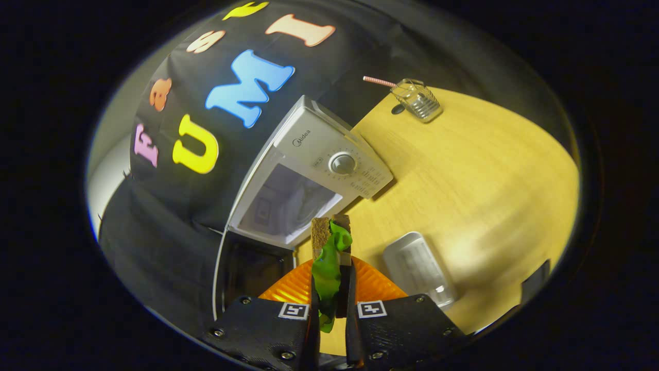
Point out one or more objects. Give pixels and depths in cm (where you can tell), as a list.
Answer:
- silver-white microwave oven (319, 165): 28.0 cm
- light wooden table (463, 170): 25.0 cm
- pink striped straw (378, 81): 36.6 cm
- ribbed glass jar (417, 100)
- ribbed orange plate (370, 286): 8.7 cm
- clear plastic rectangular container (420, 268)

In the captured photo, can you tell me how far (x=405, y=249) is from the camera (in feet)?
0.90

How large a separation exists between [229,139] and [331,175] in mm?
628

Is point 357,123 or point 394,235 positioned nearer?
point 394,235

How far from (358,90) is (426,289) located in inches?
29.91

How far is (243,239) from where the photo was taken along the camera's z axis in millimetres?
441

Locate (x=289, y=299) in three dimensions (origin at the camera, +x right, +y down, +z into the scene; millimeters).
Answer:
(-25, 69, 74)

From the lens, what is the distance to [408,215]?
0.31 metres

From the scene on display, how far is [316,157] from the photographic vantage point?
269mm

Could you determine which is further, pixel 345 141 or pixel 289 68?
pixel 289 68

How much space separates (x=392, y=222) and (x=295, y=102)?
0.62 metres

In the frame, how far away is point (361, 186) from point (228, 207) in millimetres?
887

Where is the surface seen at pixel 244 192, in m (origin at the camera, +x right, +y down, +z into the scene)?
(-0.186, 0.002, 0.319)

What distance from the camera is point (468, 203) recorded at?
0.22 meters

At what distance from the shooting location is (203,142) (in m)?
0.60

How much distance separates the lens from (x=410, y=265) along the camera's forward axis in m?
0.25

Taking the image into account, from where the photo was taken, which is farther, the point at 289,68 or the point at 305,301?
the point at 289,68

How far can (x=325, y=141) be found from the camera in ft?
0.82
